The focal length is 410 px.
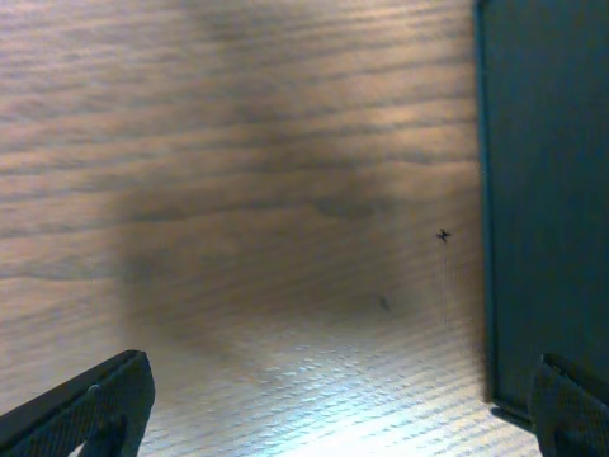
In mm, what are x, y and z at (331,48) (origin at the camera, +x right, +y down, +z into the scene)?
(13, -82, 186)

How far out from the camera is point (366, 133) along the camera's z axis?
180 mm

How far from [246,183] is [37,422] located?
11.8cm

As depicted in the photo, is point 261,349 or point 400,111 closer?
point 261,349

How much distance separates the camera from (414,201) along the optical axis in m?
0.177

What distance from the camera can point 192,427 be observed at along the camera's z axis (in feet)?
0.507

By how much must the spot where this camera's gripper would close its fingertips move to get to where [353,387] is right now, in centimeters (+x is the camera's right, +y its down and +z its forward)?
(1.3, 2.9, 6.6)

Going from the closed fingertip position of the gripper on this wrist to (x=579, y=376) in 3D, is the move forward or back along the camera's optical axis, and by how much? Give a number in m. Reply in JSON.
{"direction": "back", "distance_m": 0.021}

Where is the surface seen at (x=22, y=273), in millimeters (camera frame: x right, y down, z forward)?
(-104, 17, 160)

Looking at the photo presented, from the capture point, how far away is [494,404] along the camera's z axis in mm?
163

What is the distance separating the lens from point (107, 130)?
17.2cm

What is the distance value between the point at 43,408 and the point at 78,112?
0.136 metres

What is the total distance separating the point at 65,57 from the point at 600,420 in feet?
0.695

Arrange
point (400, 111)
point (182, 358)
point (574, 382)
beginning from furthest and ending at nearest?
point (400, 111) → point (182, 358) → point (574, 382)

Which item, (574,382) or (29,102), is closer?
(574,382)

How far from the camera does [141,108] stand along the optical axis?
0.574ft

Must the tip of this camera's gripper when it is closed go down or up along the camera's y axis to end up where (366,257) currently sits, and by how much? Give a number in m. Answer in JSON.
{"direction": "up", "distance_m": 0.022}

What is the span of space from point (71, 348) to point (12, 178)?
6.9 cm

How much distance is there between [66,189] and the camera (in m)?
0.167

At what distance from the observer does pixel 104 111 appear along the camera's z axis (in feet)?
0.570

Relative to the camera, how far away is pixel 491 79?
18.1 centimetres

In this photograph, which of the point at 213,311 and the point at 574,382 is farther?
the point at 213,311

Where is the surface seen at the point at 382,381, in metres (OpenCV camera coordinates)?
(0.031, 0.061, 0.162)

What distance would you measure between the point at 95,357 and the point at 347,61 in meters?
0.159

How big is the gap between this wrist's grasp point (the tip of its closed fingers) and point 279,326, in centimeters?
7.0

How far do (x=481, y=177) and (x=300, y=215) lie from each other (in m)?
0.084

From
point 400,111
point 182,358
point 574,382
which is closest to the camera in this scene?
point 574,382
